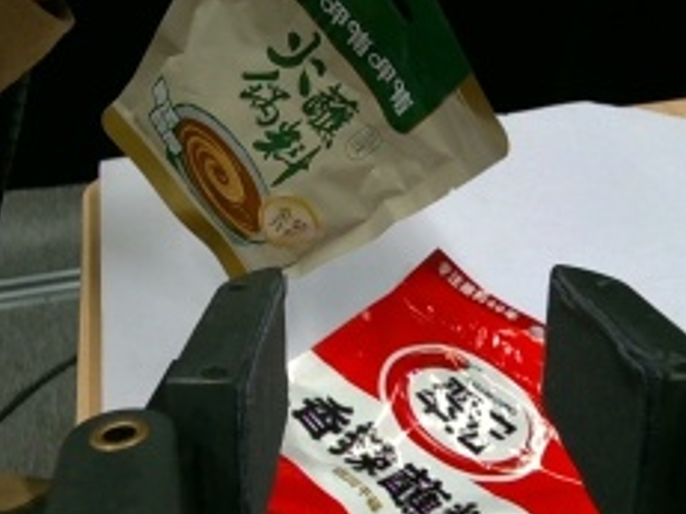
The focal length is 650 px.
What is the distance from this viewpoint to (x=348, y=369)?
328 millimetres

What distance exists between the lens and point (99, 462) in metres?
0.06

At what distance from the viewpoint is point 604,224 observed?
1.396 feet

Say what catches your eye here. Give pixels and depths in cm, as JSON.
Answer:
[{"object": "red pouch", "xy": [432, 435], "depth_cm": 30.1}]

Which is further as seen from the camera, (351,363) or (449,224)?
(449,224)

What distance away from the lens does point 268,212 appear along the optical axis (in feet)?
0.93

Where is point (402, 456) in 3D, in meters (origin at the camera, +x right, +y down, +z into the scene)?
(0.027, 0.090, 0.291)

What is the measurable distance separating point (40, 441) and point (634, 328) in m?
1.15

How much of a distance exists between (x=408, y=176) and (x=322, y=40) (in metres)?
0.06

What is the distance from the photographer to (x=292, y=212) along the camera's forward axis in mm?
279

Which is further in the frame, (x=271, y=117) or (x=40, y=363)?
(x=40, y=363)

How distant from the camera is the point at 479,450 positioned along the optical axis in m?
0.29

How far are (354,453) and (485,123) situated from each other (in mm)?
157

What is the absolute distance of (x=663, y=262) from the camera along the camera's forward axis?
0.40 m

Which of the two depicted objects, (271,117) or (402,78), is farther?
(271,117)

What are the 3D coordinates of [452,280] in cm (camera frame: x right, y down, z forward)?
(6.4, 1.4, 37.4)

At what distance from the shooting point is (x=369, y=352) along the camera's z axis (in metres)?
0.34

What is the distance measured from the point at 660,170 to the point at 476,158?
0.31 m
